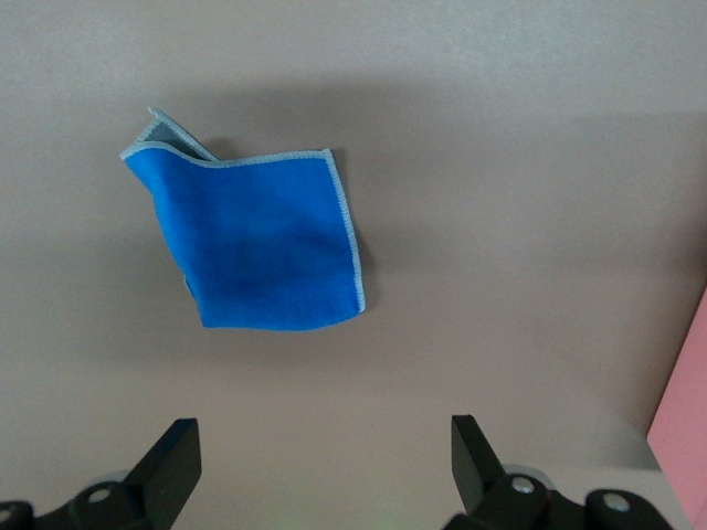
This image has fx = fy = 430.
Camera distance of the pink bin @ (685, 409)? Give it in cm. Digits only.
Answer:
34.2
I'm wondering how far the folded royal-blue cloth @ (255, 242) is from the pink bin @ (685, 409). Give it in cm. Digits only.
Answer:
37.1
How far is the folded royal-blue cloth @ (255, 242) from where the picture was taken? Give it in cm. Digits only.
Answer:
33.9
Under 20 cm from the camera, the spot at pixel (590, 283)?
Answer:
No
